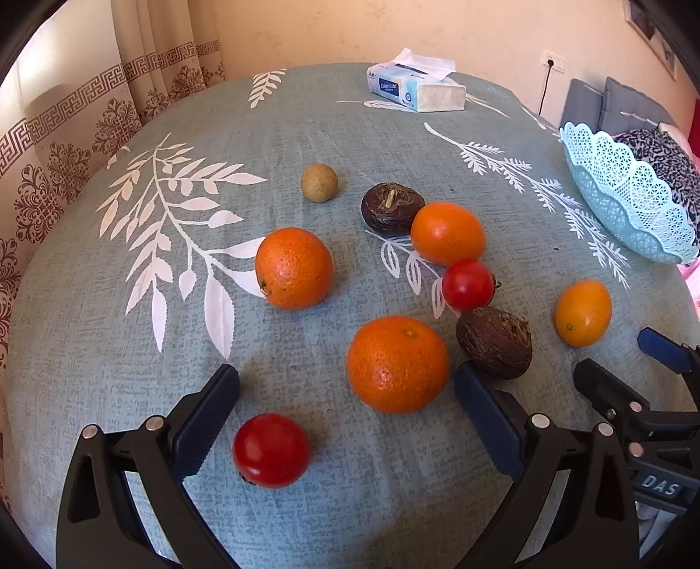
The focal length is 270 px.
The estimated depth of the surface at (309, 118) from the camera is 27.0 cm.
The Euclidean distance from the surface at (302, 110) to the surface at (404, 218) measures 25.2 cm.
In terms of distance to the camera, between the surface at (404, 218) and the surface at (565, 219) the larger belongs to the surface at (565, 219).
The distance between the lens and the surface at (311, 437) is 9.8 cm.
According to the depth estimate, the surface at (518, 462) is 5.3 cm from the camera.
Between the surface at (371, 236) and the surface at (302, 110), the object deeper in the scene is the surface at (302, 110).
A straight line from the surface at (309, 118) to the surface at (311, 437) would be 31.4 cm long.
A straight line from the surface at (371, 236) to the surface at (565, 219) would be 18.1 cm long.
